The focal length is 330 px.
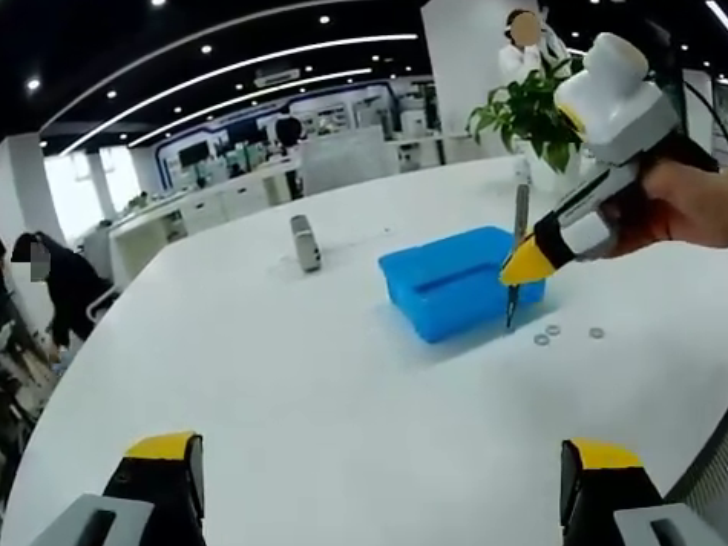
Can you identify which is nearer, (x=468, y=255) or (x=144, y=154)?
(x=468, y=255)

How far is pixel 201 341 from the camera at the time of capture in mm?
399

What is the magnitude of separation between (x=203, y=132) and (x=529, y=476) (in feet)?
19.929

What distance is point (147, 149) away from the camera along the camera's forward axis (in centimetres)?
482.5

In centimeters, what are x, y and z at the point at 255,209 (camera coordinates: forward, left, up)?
(251.4, 89.5, 52.2)

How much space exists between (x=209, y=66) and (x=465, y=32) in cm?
337.3

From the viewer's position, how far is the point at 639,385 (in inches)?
7.28

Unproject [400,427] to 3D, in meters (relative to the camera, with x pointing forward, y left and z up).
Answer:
(0.228, -0.027, -0.118)

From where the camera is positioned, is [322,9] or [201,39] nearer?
[201,39]

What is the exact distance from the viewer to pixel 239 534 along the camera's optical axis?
0.158 metres

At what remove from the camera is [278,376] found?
1.018 feet

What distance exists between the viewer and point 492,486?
16.3 cm

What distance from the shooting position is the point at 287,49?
12.176 ft

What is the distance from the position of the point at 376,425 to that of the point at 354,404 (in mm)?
31

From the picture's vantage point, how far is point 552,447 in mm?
174

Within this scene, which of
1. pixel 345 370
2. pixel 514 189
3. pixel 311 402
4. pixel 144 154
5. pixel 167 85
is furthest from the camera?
pixel 144 154

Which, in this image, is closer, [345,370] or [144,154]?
[345,370]

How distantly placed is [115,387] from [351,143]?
5.362ft

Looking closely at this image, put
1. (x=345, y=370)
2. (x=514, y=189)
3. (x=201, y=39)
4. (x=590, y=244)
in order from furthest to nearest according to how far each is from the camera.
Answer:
(x=201, y=39), (x=514, y=189), (x=345, y=370), (x=590, y=244)

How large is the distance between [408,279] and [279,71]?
5464 mm

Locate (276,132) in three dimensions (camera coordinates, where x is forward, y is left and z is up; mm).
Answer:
(4794, 1446, 2283)

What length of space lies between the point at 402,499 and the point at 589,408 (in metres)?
0.157

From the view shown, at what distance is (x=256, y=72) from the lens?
4.332 m
